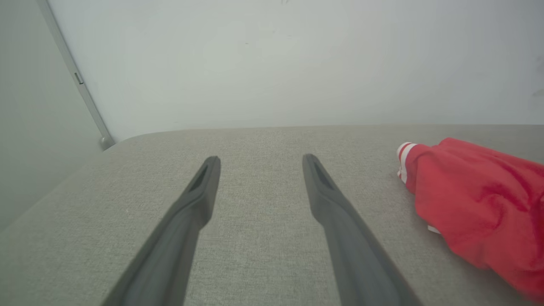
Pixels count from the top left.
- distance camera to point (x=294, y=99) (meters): 0.637
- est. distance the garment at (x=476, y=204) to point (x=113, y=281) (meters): 0.350
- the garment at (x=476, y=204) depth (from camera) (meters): 0.181
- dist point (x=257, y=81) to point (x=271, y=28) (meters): 0.146
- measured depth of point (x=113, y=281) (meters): 0.190
